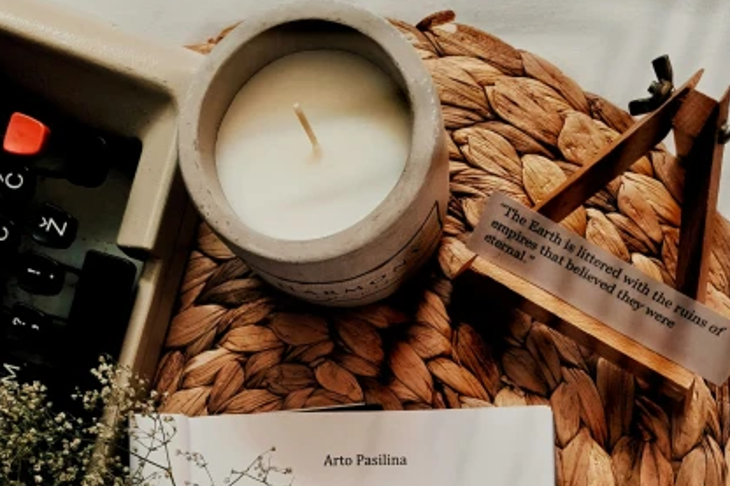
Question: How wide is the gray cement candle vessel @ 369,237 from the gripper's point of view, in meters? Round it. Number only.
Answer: 0.08

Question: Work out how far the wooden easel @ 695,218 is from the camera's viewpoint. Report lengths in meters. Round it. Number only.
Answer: 0.61

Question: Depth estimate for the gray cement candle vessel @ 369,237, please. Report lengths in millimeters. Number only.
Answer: 553

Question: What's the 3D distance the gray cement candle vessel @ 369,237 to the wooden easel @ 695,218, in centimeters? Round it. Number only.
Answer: 13

